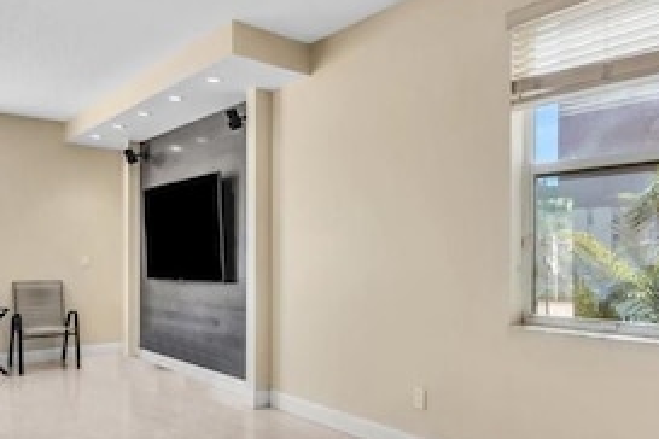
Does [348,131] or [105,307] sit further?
[105,307]

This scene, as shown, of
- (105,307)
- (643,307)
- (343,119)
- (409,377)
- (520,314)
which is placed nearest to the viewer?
(643,307)

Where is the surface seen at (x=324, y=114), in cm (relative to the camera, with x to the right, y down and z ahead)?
(0, -72, 429)

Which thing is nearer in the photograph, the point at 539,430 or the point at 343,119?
the point at 539,430

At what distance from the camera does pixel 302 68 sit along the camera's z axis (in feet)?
14.5

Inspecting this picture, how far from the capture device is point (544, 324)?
9.33 ft

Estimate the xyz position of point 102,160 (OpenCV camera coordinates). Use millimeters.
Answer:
(-2680, -660, 7579)

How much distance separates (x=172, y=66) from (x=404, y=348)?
2.83 meters

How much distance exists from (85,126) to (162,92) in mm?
2037

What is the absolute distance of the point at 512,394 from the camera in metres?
2.86

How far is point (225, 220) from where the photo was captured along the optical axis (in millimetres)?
5317

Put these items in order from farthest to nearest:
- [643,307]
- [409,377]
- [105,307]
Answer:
[105,307], [409,377], [643,307]

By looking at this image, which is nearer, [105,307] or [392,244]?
[392,244]

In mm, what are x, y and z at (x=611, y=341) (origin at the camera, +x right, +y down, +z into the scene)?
(1260, 547, 2464)

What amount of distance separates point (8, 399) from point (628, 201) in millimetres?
5023

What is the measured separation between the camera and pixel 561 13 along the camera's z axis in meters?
2.80

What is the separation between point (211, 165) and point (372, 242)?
7.73 feet

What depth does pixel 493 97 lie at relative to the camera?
3071 millimetres

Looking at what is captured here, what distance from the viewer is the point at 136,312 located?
7.07m

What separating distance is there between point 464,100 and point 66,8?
2548mm

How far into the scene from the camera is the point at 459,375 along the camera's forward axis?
10.3 feet

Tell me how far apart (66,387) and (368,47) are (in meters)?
4.11

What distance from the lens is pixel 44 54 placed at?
4.85 m
